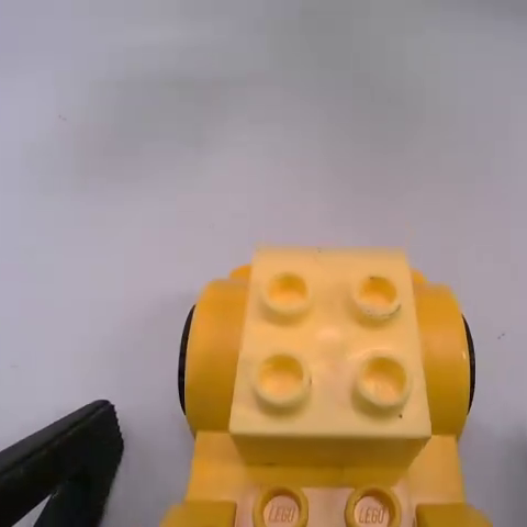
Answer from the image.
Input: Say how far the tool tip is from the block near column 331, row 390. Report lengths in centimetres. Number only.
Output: 2.8
